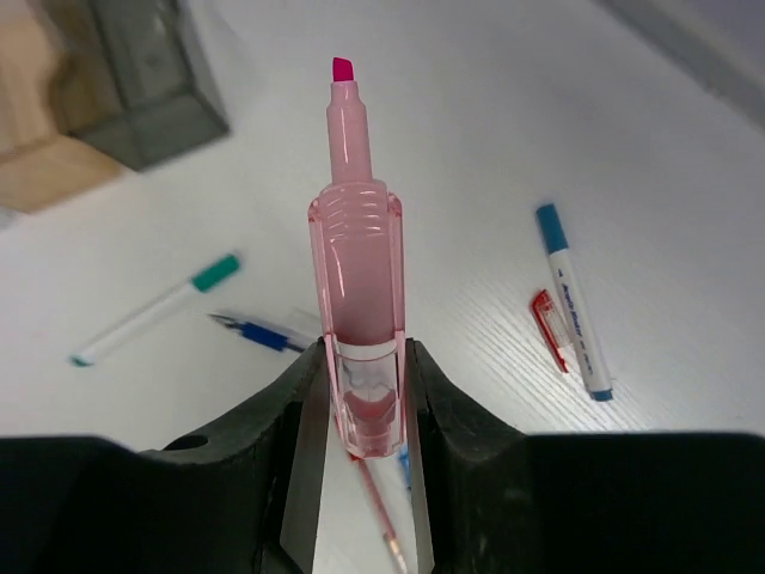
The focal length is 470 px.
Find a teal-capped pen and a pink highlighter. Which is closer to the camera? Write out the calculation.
Teal-capped pen: pixel (227, 266), depth ≈ 30.1 cm
Pink highlighter: pixel (354, 215), depth ≈ 14.0 cm
Depths: 14.0 < 30.1
Closer to the camera: pink highlighter
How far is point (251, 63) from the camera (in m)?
0.325
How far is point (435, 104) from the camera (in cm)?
31.1
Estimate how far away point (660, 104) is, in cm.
29.8
